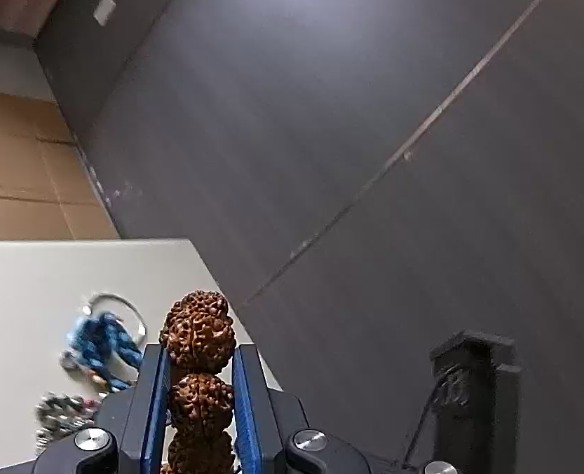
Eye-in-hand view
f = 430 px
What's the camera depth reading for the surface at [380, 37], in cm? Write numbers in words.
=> seventy-two centimetres
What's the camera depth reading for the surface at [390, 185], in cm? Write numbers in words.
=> seventy-two centimetres
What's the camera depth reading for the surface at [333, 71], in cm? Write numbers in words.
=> seventy-seven centimetres
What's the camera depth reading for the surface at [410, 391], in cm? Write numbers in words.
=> sixty-nine centimetres
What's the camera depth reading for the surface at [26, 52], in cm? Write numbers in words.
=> one hundred thirty-six centimetres
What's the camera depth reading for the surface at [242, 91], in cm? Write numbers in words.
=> eighty-seven centimetres
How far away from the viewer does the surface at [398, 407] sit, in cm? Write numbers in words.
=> seventy centimetres
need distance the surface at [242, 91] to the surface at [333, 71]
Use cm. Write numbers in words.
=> twenty-one centimetres
